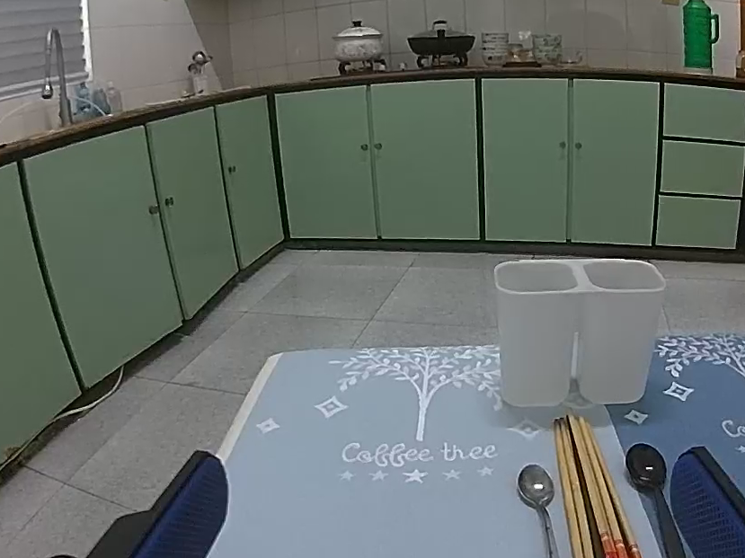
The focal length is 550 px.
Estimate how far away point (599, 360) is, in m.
0.489
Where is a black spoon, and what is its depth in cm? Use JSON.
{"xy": [645, 464], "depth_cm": 40.9}
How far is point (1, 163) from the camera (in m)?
0.999
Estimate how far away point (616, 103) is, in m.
2.007
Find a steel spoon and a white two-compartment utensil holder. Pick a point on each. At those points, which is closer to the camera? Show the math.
Steel spoon: at (536, 489), depth ≈ 40.2 cm
White two-compartment utensil holder: at (606, 305), depth ≈ 45.9 cm
Comparison: 40.2 < 45.9
Closer to the camera: steel spoon
